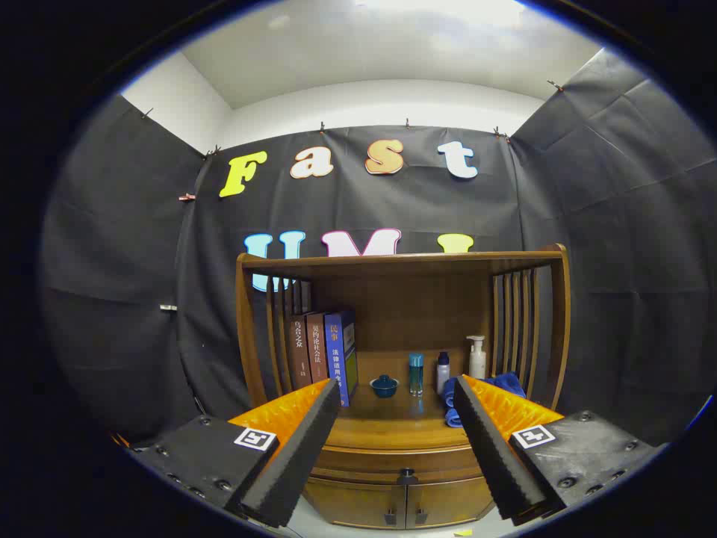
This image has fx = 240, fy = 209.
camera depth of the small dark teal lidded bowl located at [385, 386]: 53.0 cm
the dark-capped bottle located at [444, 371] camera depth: 53.3 cm
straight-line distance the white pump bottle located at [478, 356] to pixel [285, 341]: 46.7 cm
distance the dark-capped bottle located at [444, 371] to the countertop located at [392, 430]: 23.1 cm
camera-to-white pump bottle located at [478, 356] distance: 52.6 cm
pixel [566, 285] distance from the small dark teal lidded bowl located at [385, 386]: 47.5 cm
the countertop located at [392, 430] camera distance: 37.4 cm
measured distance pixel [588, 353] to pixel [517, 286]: 59.3 cm
